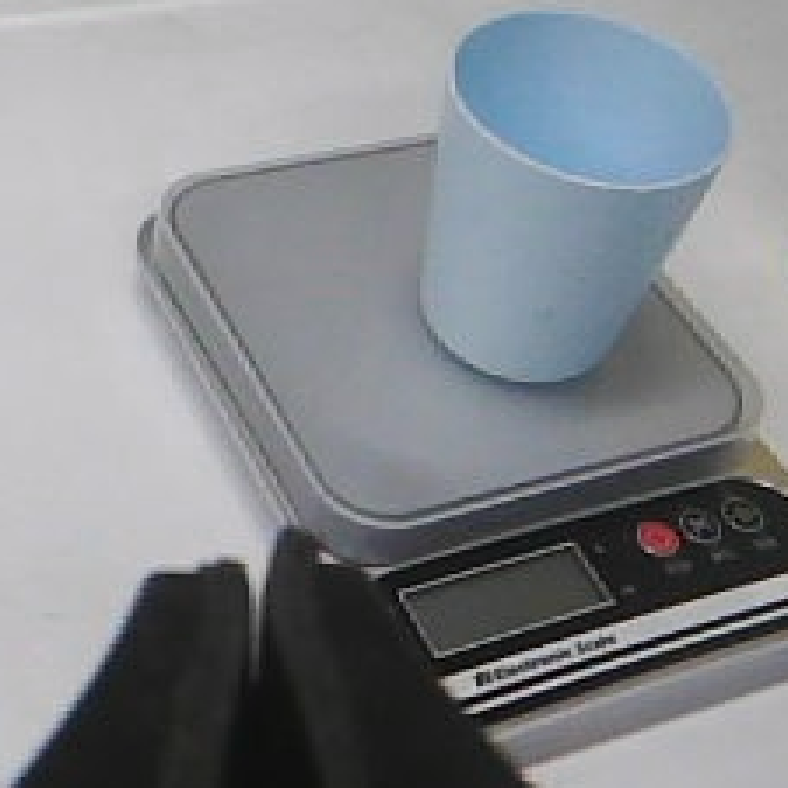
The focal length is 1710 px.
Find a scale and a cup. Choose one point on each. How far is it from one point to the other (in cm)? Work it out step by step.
Scale: pixel (593, 551), depth ~ 45.9 cm
Cup: pixel (586, 134), depth ~ 48.0 cm
Difference across the image ~ 11.3 cm
Depth difference = 48.0 - 45.9 = 2.1 cm
Distance = sqrt(difference across the image**2 + depth difference**2) = sqrt(11.3**2 + 2.1**2) = 11.5 cm
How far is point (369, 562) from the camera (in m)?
0.446
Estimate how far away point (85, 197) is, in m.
0.572
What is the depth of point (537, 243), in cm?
43.5
